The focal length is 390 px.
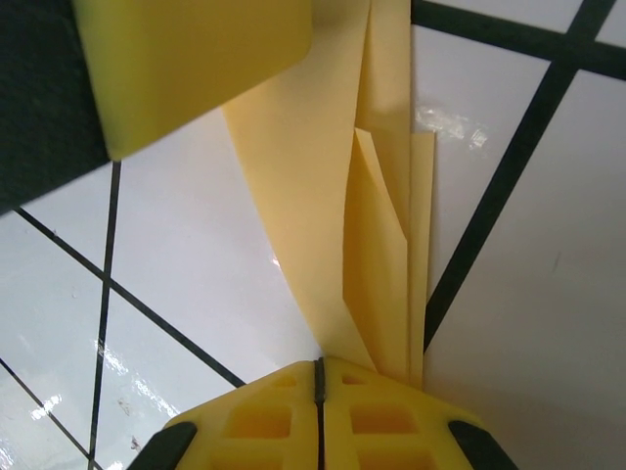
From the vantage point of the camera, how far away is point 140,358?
0.136 meters

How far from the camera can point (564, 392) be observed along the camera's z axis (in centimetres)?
6.9

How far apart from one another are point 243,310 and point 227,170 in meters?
0.037

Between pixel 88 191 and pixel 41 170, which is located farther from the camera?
pixel 88 191

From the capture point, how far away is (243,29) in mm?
47

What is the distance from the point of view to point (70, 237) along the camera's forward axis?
0.140 metres

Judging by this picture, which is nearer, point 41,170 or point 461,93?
point 41,170

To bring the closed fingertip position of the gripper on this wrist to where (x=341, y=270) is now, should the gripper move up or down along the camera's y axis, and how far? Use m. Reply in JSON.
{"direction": "up", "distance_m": 0.028}

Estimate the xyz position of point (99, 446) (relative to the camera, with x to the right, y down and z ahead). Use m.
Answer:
(-0.095, 0.092, 0.169)

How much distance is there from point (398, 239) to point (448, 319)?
0.019 metres

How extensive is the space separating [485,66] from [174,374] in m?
0.123

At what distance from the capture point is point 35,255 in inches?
6.19

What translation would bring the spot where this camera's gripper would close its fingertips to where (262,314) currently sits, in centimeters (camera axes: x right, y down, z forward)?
(-1.5, -1.5, 0.8)

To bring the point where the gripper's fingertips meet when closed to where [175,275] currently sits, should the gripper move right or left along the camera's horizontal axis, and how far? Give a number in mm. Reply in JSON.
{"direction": "left", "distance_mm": 43}

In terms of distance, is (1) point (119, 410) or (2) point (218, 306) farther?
(1) point (119, 410)

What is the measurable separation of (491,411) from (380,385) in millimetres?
23

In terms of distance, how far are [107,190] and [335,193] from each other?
0.273ft

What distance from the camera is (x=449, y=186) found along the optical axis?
0.231 feet

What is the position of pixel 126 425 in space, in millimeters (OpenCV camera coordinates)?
(-74, 74, 152)

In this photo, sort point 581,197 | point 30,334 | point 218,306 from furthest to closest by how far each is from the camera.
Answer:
1. point 30,334
2. point 218,306
3. point 581,197

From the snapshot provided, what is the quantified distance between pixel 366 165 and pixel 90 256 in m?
0.111

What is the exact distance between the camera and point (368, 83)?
7.1 cm

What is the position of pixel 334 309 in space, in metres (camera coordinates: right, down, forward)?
(0.005, 0.016, 0.087)

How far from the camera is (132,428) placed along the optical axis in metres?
0.150

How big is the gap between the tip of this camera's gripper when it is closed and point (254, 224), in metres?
0.041

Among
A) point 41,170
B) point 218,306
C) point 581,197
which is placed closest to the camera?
point 41,170

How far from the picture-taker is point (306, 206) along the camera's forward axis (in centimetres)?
8.4
